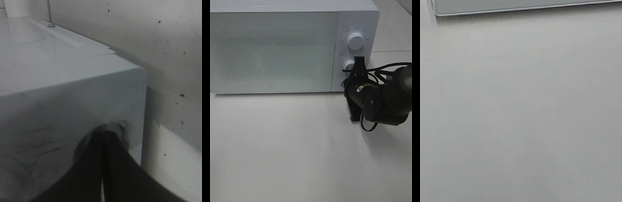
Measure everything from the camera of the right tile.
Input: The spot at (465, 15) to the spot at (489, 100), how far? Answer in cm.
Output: Close to 13.0cm.
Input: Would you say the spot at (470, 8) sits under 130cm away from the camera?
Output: Yes.
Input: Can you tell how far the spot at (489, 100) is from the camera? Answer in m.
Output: 0.470m or so.
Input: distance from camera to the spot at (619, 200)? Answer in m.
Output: Roughly 0.415m from the viewpoint.
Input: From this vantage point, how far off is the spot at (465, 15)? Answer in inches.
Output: Roughly 21.5in from the viewpoint.
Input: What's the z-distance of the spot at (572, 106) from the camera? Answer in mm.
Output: It's roughly 475mm from the lens.
